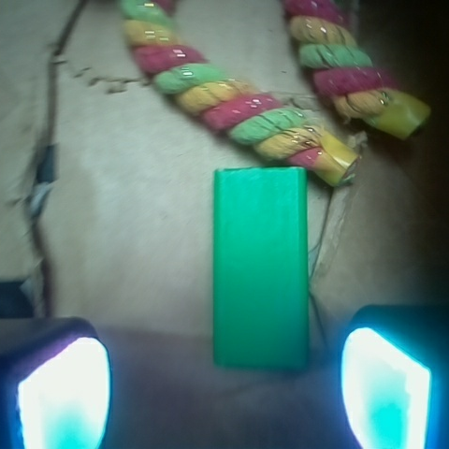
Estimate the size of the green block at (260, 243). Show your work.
Actual span ≈ 6.1 cm
Opposite edges: (260, 168), (260, 368)
Span in the image = 368 - 168 = 200 px
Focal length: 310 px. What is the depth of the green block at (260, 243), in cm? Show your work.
Distance = focal length * actual span / span in the image = 310 * 6.1 / 200 = 9.5 cm
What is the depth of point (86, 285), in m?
0.11
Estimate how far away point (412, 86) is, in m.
0.10
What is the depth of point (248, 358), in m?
0.09
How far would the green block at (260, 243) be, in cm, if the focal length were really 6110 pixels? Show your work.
Distance = focal length * actual span / span in the image = 6110 * 6.1 / 200 = 186.4 cm
